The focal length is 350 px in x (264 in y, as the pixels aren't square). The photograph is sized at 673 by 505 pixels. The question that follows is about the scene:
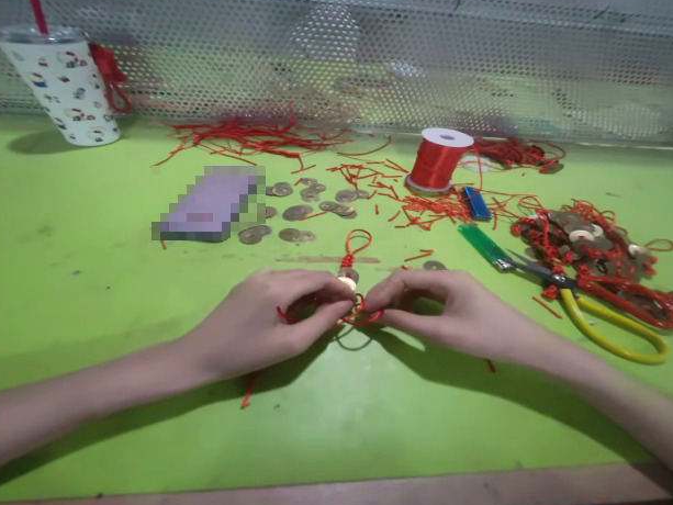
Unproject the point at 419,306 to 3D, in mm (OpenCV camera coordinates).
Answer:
(74, 62, 324)

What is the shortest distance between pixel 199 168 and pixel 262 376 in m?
0.356

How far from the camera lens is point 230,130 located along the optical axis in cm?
54.7

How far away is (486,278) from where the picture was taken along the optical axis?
0.364 metres

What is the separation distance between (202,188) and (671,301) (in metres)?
0.534

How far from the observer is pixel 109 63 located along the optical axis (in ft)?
1.373

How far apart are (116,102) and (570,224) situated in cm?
63.8

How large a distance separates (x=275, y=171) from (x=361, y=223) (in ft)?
0.561

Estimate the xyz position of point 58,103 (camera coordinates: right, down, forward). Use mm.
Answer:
(-354, -250, 412)

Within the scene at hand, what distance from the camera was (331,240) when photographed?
0.384m

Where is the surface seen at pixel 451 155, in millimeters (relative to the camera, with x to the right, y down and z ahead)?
(151, -168, 427)

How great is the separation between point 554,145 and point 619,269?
41.9 cm

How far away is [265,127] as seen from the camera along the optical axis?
567mm

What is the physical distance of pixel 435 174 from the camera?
461 mm

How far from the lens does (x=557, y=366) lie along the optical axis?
23.3 cm

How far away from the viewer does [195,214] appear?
39.4 centimetres

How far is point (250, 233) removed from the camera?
38.0 cm

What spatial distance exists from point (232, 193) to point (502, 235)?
33.7 centimetres
